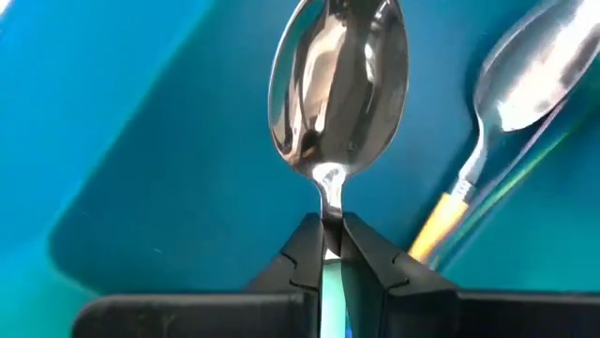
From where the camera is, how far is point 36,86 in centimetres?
11.9

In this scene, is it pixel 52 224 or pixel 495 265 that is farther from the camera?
pixel 495 265

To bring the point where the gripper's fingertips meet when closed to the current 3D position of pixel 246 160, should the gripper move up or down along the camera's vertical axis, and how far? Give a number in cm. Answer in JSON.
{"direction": "up", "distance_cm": 2.4}

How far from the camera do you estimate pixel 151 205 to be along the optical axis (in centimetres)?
13.4

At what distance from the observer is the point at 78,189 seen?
129mm

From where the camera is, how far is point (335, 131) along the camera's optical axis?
0.304 ft

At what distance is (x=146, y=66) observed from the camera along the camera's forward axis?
4.82 inches

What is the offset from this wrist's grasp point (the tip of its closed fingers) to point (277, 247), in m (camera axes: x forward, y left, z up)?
(0.035, 0.022, -0.017)

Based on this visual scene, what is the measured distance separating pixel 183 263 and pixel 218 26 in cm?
10.5

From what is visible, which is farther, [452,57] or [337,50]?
[452,57]

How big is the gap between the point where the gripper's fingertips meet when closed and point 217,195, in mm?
56

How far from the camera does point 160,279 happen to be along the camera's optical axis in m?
0.141

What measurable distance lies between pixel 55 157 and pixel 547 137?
0.225 metres

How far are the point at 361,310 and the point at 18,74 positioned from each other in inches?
5.92

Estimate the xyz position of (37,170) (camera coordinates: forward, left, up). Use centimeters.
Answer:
(12.5, 11.0, 0.1)

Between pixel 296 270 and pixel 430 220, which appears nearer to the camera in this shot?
pixel 296 270

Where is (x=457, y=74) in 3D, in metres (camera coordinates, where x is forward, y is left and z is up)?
(0.138, -0.071, 0.045)

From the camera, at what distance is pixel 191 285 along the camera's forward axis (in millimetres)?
144

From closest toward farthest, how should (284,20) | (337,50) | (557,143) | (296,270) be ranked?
(296,270), (337,50), (284,20), (557,143)

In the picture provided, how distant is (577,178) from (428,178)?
8.1 cm

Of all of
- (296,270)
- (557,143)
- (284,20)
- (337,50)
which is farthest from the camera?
(557,143)

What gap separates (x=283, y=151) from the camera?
9.6 cm

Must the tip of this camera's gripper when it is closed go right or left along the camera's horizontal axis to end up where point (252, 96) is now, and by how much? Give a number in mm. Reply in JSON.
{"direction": "left", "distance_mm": 31}

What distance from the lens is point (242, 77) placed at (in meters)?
0.127

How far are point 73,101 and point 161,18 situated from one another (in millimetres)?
49

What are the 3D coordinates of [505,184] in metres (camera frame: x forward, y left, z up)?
(0.151, -0.102, -0.006)

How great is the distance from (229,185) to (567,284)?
0.191 meters
